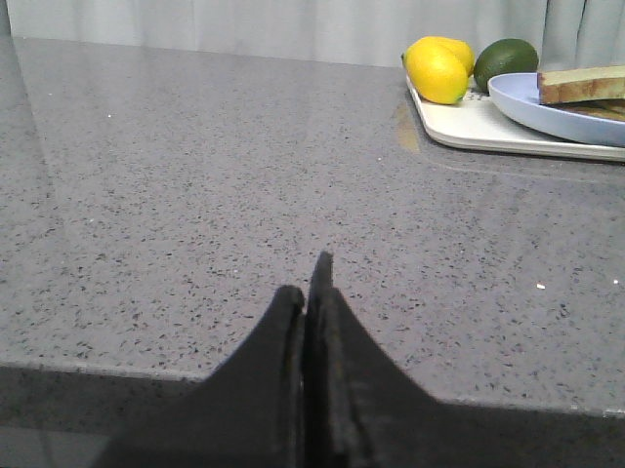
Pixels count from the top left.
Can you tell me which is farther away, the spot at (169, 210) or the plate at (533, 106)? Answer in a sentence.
In terms of distance to the camera, between the spot at (169, 210) and the plate at (533, 106) the larger belongs to the plate at (533, 106).
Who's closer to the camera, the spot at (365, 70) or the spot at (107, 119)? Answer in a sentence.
Of the spot at (365, 70) and the spot at (107, 119), the lower depth value goes to the spot at (107, 119).
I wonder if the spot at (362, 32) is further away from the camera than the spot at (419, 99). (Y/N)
Y
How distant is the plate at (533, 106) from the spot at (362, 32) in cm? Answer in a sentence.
The spot at (362, 32) and the plate at (533, 106) sit about 36.0 cm from each other.
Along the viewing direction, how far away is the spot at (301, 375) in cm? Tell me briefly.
The spot at (301, 375) is at a depth of 9.8 cm.
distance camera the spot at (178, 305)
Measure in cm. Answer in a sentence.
From the look of it, the spot at (178, 305) is 22.1 cm from the camera.
